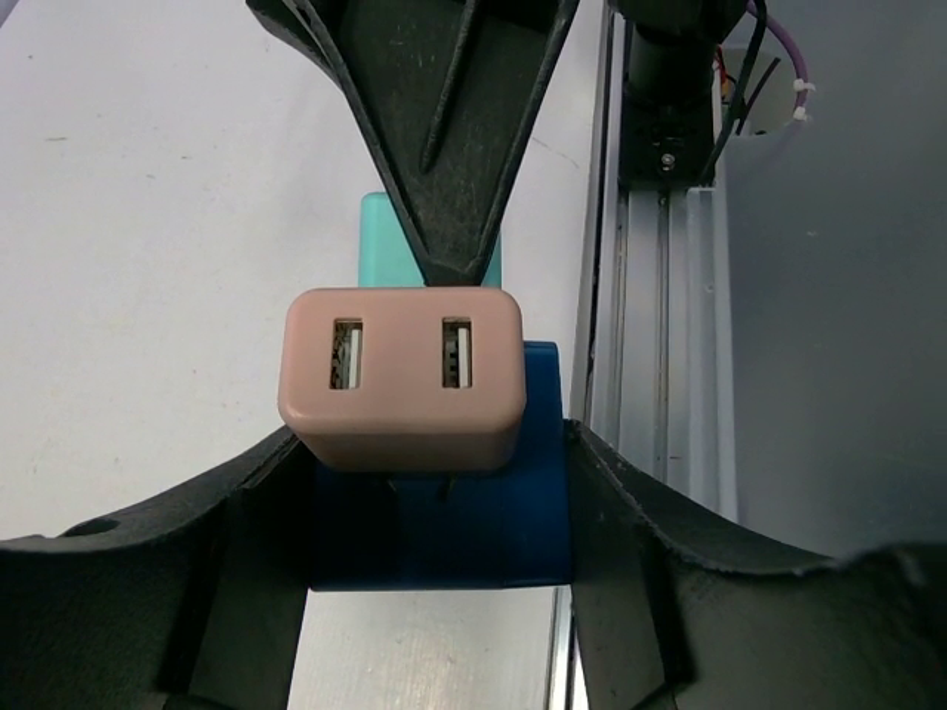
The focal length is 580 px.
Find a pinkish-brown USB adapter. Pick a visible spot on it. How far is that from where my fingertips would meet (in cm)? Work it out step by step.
Where the fingertips would meet: at (448, 427), depth ≈ 14.9 cm
Pinkish-brown USB adapter: at (403, 380), depth ≈ 9.2 cm
Ahead = object depth − fingertip depth = 9.2 − 14.9 = -5.7 cm
Right of the fingertips ≈ -0.5 cm
Down from the fingertips ≈ -1.4 cm
Total distance = √(ahead² + right² + down²) = √((-5.7)² + (-0.5)² + (-1.4)²) = 5.9 cm
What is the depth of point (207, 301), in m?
0.463
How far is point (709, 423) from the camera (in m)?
0.360
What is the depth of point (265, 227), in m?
0.485
